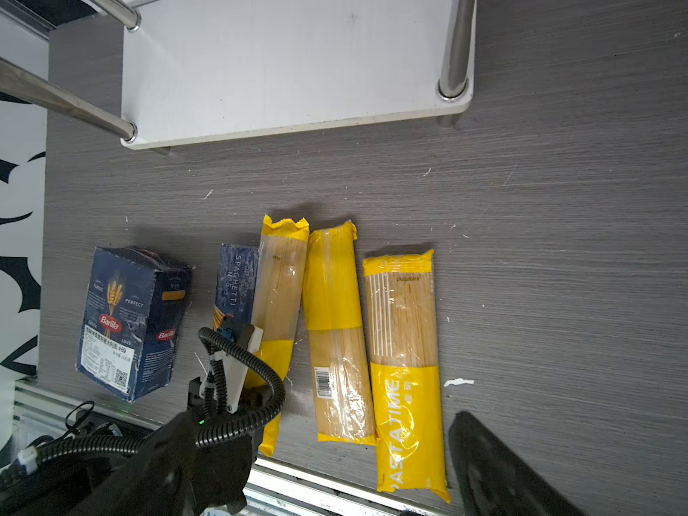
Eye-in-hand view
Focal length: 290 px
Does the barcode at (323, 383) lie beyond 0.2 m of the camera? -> yes
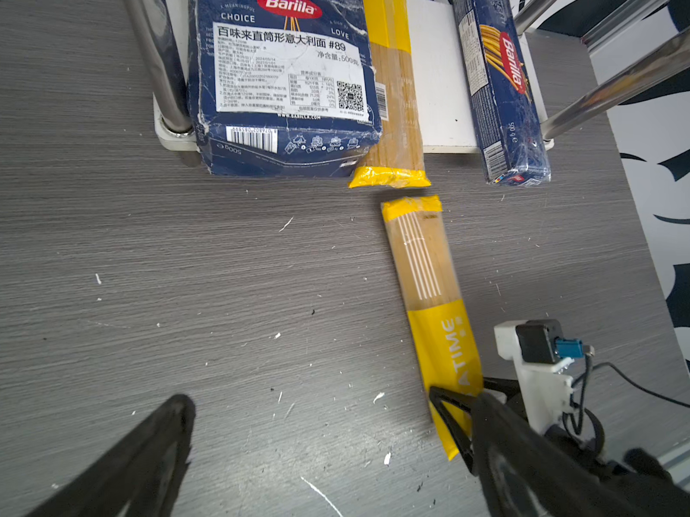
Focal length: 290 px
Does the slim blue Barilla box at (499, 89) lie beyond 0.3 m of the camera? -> yes
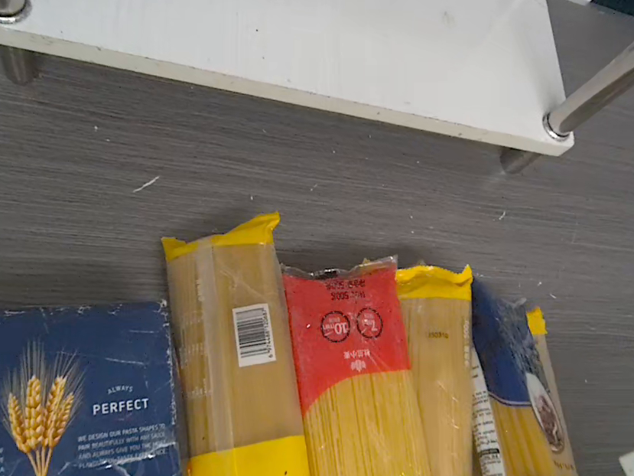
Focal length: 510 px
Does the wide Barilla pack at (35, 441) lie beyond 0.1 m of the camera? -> yes
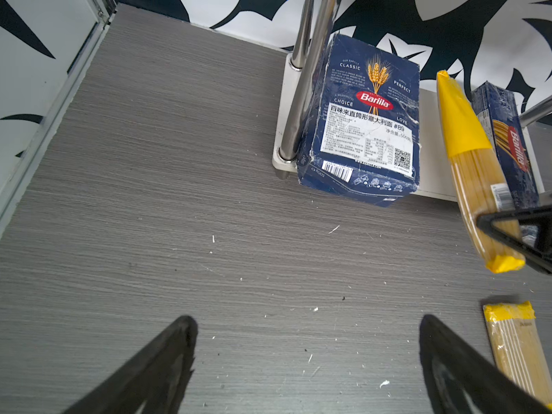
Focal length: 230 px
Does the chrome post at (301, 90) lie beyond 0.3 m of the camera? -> no
